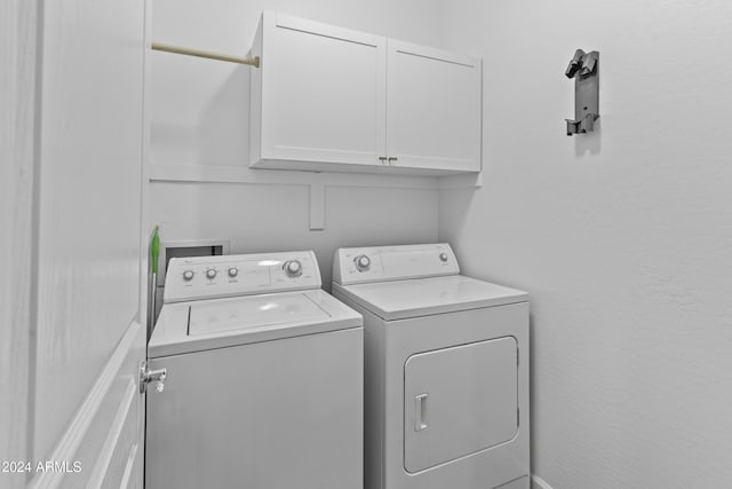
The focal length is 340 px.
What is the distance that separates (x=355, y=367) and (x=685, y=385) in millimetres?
1081

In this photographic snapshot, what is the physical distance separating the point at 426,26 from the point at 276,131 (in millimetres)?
1410

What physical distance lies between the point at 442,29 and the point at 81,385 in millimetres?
2587

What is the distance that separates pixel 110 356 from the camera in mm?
536

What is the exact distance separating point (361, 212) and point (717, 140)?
1517 mm

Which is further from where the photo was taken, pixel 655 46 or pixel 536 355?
pixel 536 355

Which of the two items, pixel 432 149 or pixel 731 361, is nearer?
pixel 731 361

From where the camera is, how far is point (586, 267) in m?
1.40

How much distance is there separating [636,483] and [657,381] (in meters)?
0.39

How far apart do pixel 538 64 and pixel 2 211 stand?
190cm

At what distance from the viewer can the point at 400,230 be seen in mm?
2223

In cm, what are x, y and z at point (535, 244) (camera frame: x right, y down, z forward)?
(80, 0, 162)

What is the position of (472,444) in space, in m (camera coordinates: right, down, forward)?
(0.45, 0.84, 1.45)

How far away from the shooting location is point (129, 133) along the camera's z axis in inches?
24.6

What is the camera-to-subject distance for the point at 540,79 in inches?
62.5

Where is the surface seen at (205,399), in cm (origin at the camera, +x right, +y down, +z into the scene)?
(-49, 47, 104)

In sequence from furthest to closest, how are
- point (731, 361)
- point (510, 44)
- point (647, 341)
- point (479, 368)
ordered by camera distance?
point (510, 44), point (479, 368), point (647, 341), point (731, 361)

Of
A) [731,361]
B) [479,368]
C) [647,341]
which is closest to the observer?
[731,361]

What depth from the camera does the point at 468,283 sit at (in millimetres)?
1846

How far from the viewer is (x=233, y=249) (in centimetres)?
180

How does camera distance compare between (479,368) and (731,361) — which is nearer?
(731,361)

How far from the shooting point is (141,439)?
85cm

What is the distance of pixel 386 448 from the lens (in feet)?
4.28
